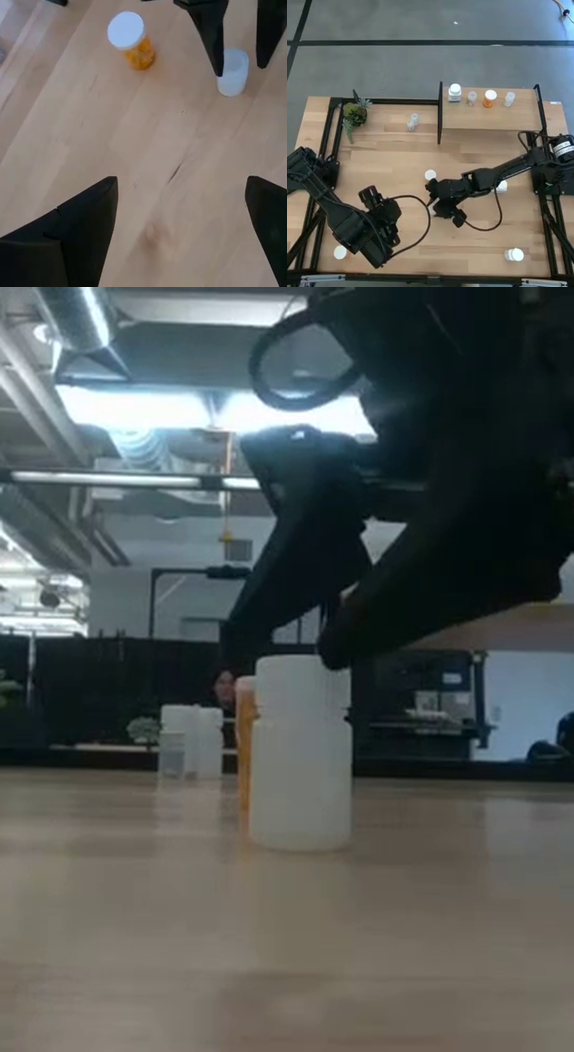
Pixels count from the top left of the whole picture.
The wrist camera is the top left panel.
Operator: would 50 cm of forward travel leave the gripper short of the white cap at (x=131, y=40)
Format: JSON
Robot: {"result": false}
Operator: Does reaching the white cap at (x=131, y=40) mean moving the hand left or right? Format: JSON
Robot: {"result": "left"}
